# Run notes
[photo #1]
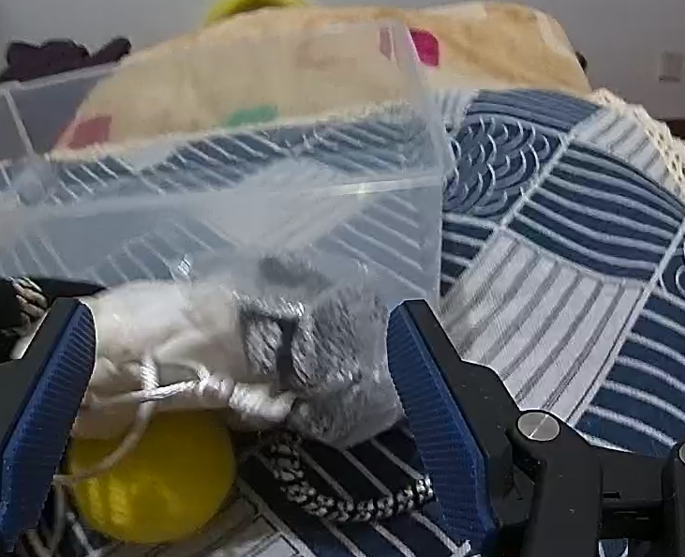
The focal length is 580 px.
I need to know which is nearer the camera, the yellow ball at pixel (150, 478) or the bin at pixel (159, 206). Out of the yellow ball at pixel (150, 478) and the bin at pixel (159, 206), closest to the camera is the yellow ball.
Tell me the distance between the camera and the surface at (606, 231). In camera coordinates, the surface at (606, 231) has a depth of 22.9 centimeters.
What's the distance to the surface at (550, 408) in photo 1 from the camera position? Seen from the camera, the surface at (550, 408) in photo 1 lies at a depth of 18.2 centimeters.
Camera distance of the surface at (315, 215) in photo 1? Measured from the camera, the surface at (315, 215) in photo 1 is 18.0 centimeters away.
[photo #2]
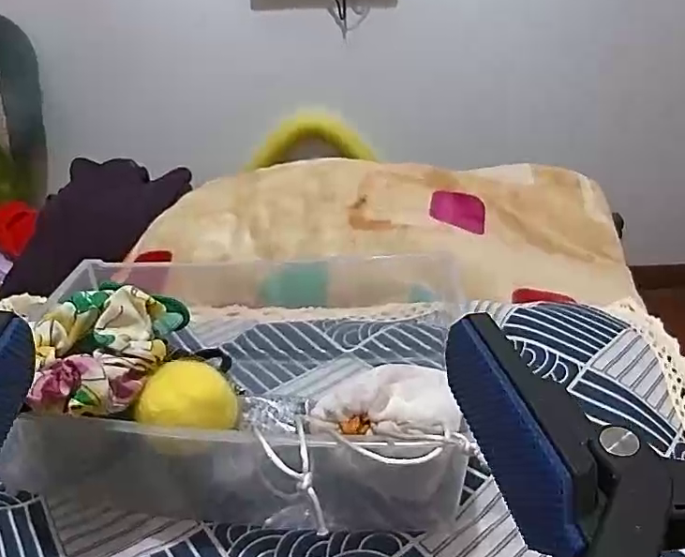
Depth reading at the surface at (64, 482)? The distance between the lens and the surface at (64, 482) is 27.3 centimeters.
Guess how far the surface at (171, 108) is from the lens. The estimated depth of the surface at (171, 108) from the camera is 164.5 centimeters.
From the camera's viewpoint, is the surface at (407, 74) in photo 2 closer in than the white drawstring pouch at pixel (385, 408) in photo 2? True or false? false
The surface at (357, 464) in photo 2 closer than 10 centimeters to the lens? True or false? false
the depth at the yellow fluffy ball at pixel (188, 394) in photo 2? Measured from the camera, the yellow fluffy ball at pixel (188, 394) in photo 2 is 25.1 centimeters away.
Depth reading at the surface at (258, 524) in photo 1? The surface at (258, 524) in photo 1 has a depth from the camera of 16.3 centimeters.
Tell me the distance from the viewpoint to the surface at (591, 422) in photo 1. The z-distance from the camera to the surface at (591, 422) in photo 1 is 17.3 centimeters.
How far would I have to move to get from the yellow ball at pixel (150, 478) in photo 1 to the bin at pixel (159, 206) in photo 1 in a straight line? The bin at pixel (159, 206) in photo 1 lies at a distance from the yellow ball at pixel (150, 478) in photo 1 of about 8.5 centimeters.
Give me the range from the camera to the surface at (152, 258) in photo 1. In camera coordinates, the surface at (152, 258) in photo 1 has a depth of 19.1 centimeters.
